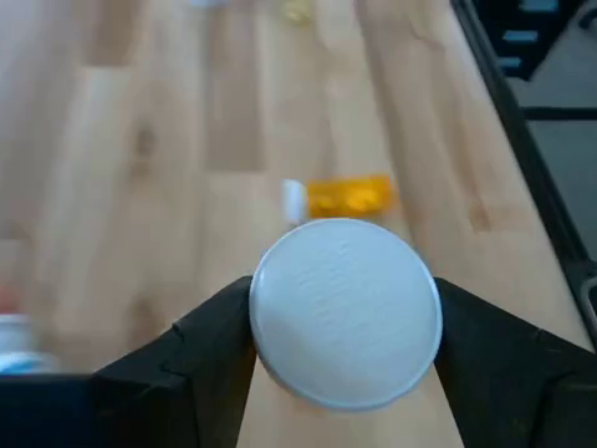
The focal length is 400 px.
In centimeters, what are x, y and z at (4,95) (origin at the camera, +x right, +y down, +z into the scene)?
(-20.9, -9.2, 29.2)

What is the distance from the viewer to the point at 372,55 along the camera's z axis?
1.100 ft

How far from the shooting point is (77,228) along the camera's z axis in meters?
0.243

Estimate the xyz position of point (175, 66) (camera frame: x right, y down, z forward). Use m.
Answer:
(-0.095, -0.122, 0.315)

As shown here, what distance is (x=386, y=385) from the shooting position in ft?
0.271

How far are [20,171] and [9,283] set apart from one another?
7.8 centimetres

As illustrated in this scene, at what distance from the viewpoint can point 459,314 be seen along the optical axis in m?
0.084

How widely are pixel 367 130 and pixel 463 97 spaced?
0.089 meters

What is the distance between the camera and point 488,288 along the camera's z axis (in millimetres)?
236

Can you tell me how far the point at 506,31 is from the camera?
0.519m

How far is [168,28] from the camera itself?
337mm

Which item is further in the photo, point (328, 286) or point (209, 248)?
point (209, 248)

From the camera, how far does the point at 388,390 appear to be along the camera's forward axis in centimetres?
8.2

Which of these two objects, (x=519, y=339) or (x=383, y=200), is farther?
(x=383, y=200)

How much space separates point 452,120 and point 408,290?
25.0 centimetres

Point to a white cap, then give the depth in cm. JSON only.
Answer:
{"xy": [346, 310], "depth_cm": 9.0}

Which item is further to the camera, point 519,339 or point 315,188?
point 315,188

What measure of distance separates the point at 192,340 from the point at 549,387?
57 millimetres
